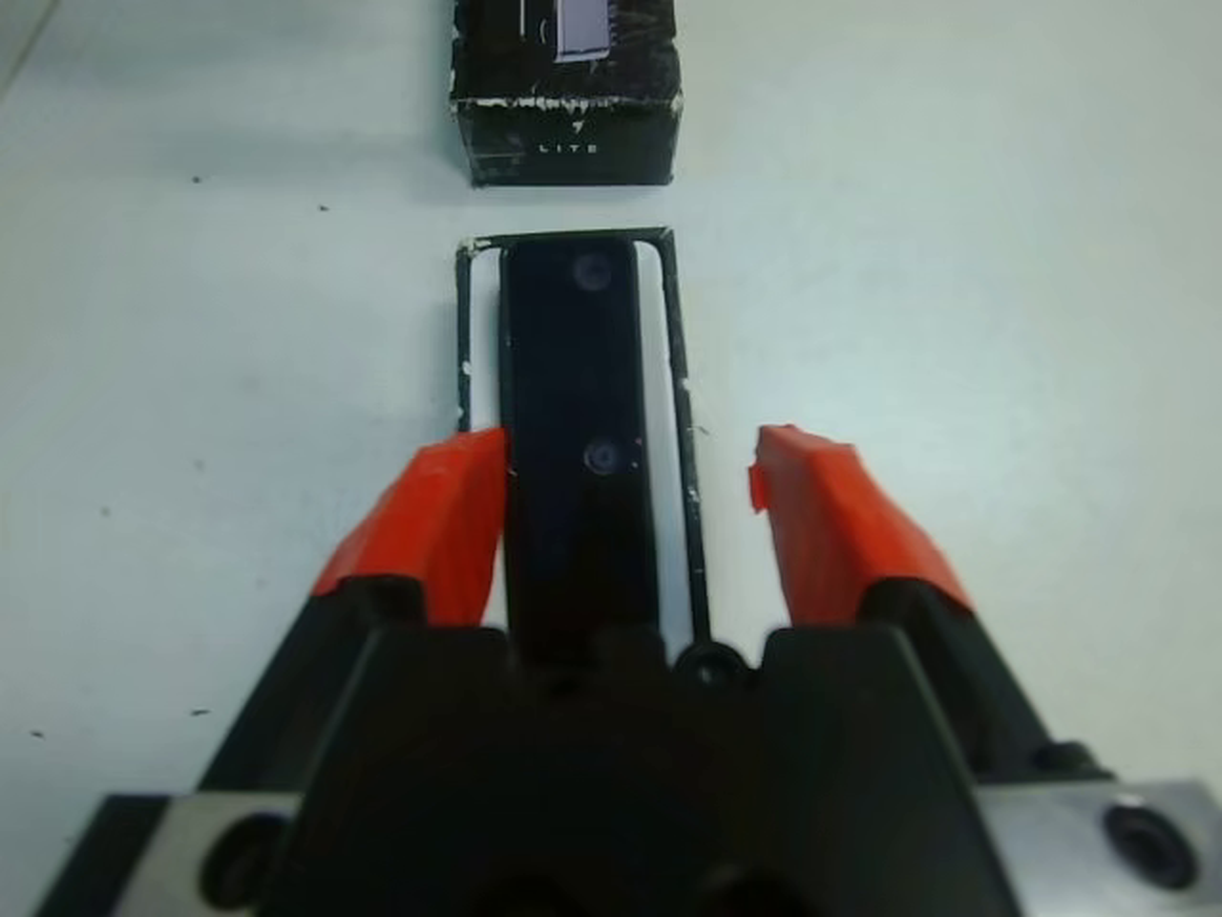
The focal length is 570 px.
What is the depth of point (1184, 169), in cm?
16.9
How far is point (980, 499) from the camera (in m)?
0.14
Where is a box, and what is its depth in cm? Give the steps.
Location: (566, 86)
Edges: (451, 92), (680, 92)
Apparent span = 680 - 451 = 229 px
Real span ≈ 5.2 cm
Distance from the camera = focal length · real span / apparent span = 570 · 5.2 / 229 = 12.9 cm
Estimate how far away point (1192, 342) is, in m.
0.16
